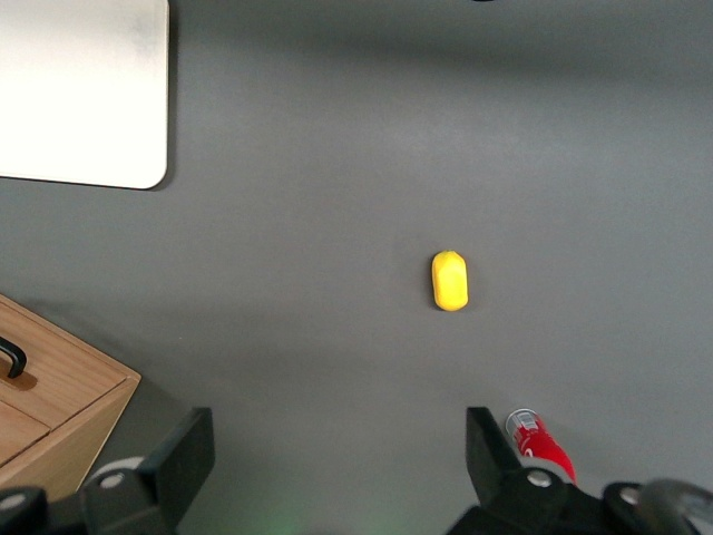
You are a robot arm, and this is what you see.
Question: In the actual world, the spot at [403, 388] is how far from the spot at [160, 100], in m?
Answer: 0.526 meters

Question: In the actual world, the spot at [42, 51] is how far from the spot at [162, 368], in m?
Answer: 0.458 meters

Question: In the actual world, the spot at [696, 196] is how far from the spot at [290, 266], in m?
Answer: 0.575 meters

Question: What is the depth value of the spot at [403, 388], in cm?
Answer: 63.9 centimeters

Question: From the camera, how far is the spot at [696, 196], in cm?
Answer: 59.0 centimeters

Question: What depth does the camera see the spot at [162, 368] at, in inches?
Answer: 25.0 inches

